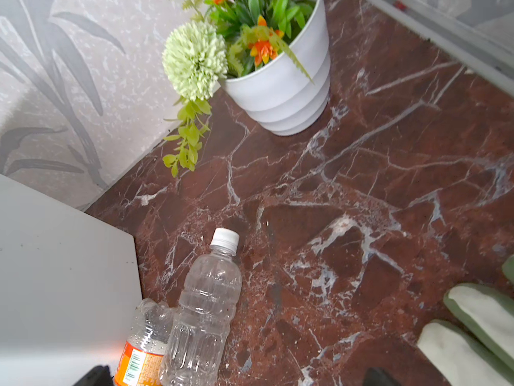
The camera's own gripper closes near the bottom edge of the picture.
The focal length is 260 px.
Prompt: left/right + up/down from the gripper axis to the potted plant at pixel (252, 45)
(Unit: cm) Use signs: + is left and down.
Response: (-2.1, -12.1)

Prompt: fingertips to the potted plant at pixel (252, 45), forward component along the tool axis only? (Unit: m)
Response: 0.224

